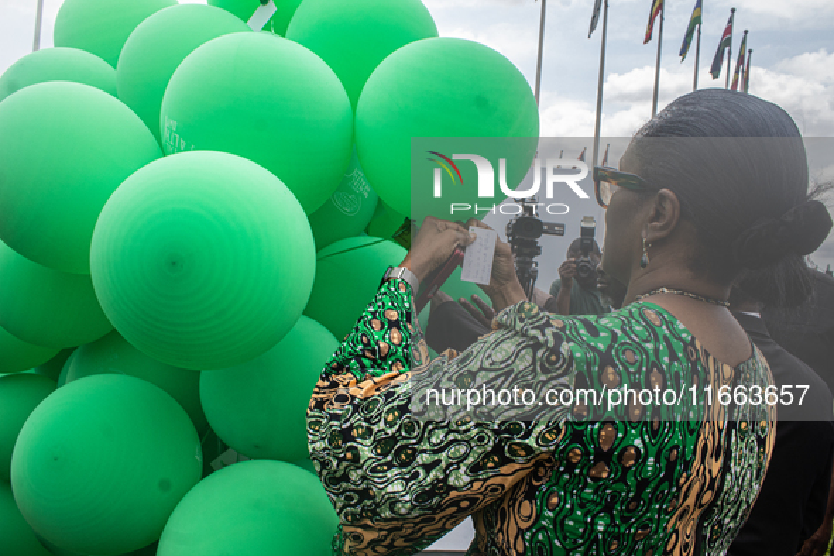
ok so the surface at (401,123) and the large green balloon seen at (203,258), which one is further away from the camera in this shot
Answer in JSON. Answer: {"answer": "surface at (401,123)"}
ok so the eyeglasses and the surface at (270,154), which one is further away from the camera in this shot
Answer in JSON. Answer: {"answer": "surface at (270,154)"}
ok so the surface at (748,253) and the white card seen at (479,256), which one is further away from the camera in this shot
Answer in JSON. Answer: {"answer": "white card seen at (479,256)"}
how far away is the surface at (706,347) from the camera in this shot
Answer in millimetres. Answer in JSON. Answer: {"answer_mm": 862}
